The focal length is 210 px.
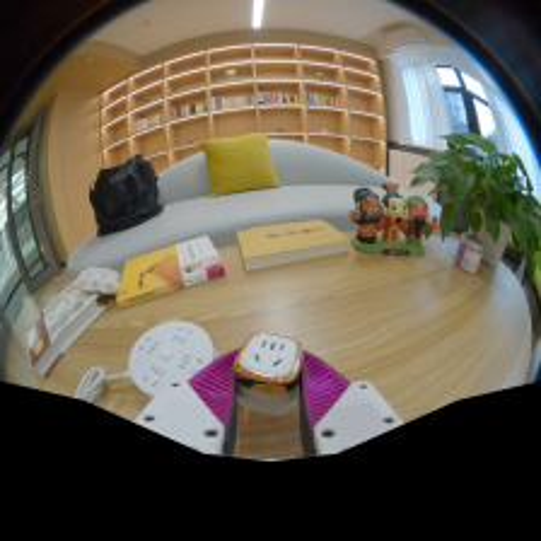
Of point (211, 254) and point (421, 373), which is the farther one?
point (211, 254)

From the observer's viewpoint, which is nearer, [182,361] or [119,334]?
[182,361]

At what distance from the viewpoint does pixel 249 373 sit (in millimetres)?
113

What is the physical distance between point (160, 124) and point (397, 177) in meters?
3.197

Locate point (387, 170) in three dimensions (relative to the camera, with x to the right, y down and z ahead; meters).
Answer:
(1.717, -1.458, 2.502)

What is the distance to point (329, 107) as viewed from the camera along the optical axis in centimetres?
197.8

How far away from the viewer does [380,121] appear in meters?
2.090

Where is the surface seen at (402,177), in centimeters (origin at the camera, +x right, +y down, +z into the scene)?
(176.7, -123.7, 223.1)

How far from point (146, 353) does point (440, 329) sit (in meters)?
0.361

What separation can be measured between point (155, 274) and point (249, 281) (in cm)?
17.2

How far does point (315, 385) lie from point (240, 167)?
1.170m

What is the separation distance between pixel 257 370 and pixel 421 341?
0.213m

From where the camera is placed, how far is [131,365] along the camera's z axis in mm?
164

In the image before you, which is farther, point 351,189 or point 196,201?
point 351,189

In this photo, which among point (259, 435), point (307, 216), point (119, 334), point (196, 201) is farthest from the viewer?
point (196, 201)

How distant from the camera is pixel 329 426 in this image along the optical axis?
66 mm

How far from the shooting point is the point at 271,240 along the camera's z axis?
394 mm

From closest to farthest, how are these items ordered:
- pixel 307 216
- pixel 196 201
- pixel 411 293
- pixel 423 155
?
pixel 411 293
pixel 307 216
pixel 196 201
pixel 423 155

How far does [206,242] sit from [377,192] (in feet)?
3.559

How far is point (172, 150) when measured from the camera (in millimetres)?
2103

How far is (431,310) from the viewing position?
0.238 meters

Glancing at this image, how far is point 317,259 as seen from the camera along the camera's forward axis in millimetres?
374

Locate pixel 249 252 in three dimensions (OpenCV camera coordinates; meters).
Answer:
(-0.036, -0.029, 0.362)
